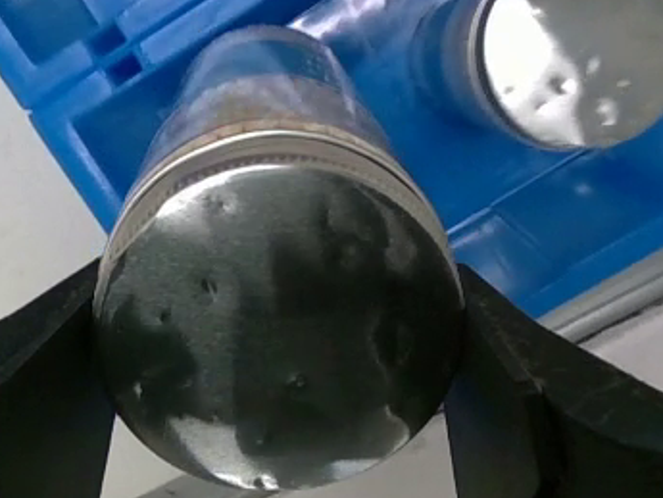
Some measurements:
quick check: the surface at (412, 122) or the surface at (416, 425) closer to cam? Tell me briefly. The surface at (416, 425), by the look of it.
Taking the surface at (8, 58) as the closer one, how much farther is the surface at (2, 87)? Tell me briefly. Estimated 4.4 inches.
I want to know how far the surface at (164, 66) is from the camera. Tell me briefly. Depth: 9.5 inches.
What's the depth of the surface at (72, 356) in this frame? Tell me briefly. About 4.4 inches.
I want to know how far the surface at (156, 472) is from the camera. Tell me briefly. Maybe 15.7 inches.
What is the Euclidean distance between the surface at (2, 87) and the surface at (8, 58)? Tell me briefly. Close to 4.8 inches.
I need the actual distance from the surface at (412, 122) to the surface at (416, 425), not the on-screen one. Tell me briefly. Roughly 9.9 inches in a straight line.
